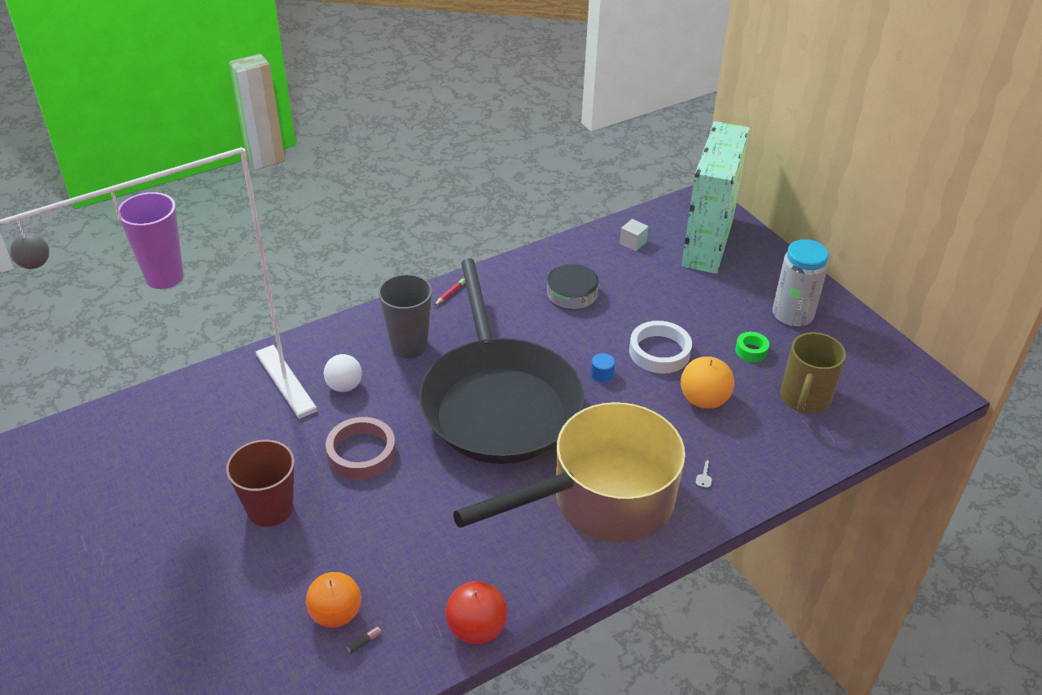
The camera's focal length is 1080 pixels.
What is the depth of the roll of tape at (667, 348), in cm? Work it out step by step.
True size ≈ 9.6 cm
Edges: (630, 342), (691, 352)
Size in pixels = √((691 − 630)² + (352 − 342)²) = 62 px
Distance = focal length × true size ÷ size in pixels = 1080 × 9.6 ÷ 62 = 167.2 cm
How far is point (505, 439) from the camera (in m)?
1.563
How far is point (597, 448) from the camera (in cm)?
154.7
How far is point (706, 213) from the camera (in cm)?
178.1
